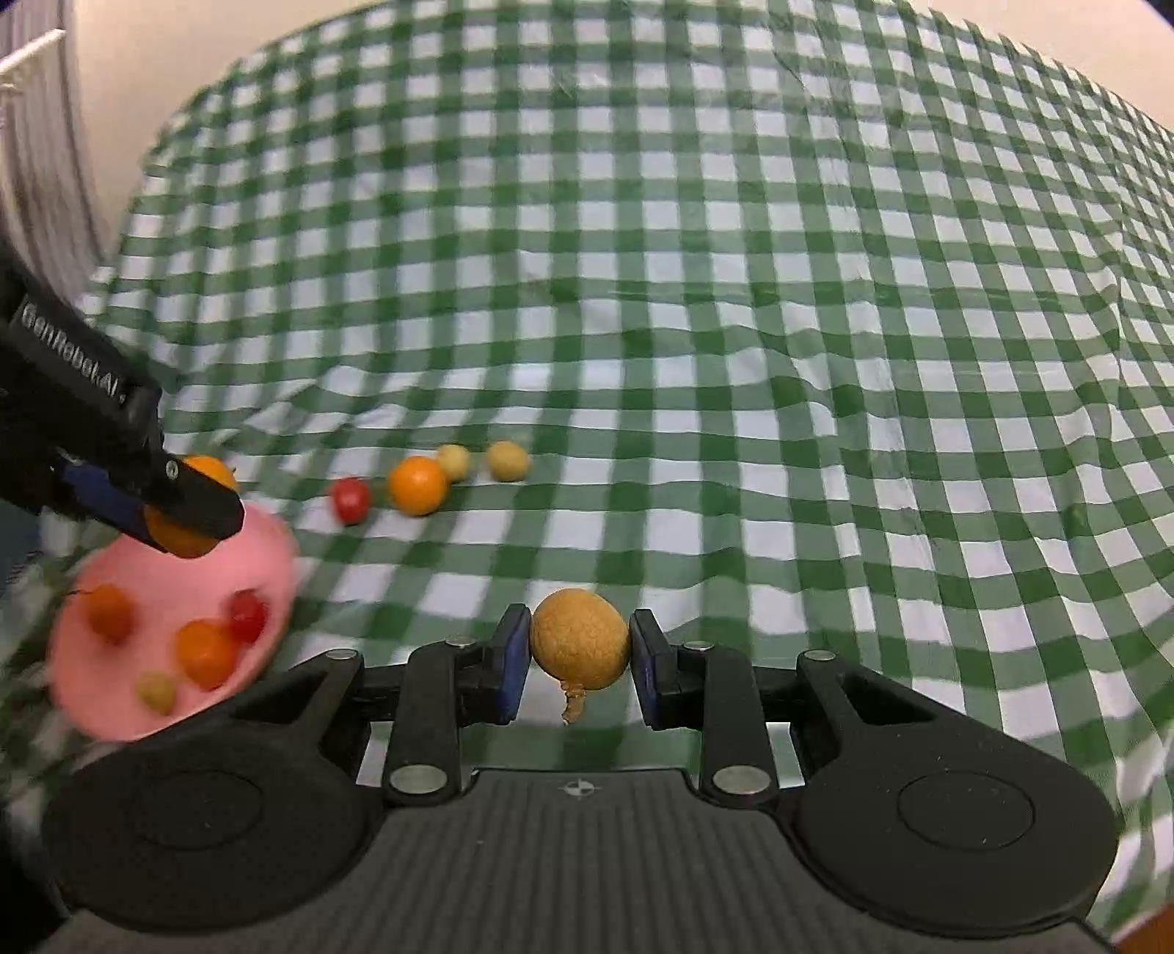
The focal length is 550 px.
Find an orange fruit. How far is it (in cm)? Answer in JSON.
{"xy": [417, 485], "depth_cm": 33.2}
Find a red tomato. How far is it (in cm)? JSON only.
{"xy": [348, 494], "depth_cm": 33.9}
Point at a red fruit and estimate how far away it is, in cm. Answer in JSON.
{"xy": [246, 614], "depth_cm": 24.8}
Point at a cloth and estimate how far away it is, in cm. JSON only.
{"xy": [813, 296], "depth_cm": 42.8}
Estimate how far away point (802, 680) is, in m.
0.09
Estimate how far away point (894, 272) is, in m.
0.41
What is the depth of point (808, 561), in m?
0.29
